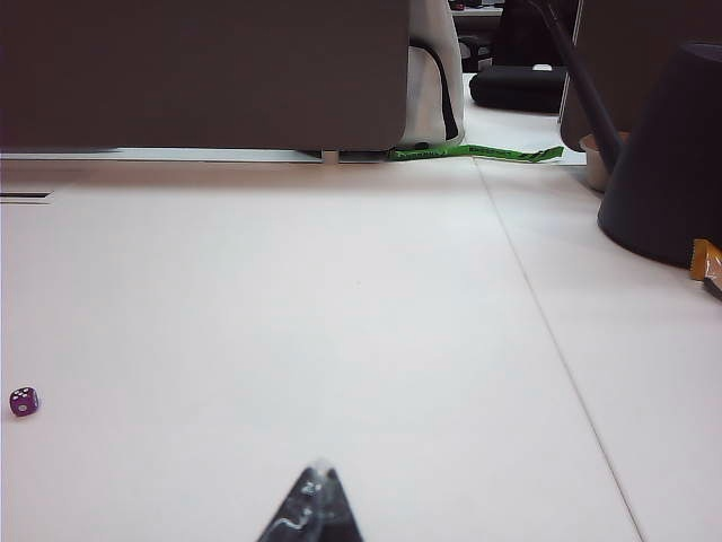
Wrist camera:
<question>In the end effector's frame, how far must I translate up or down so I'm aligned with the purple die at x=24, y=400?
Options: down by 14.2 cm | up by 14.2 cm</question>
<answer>down by 14.2 cm</answer>
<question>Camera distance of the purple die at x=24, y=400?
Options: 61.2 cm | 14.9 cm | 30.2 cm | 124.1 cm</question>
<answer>30.2 cm</answer>
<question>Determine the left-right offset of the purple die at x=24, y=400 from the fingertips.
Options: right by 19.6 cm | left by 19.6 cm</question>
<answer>left by 19.6 cm</answer>
